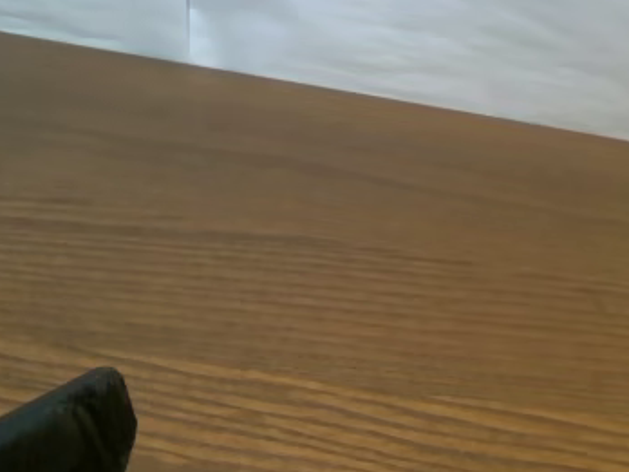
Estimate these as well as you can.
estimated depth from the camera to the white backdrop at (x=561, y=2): 52.1 cm
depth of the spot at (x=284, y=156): 49.6 cm
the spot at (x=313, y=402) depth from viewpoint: 29.9 cm
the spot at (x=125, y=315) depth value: 34.1 cm
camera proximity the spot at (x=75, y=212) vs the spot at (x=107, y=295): the spot at (x=107, y=295)
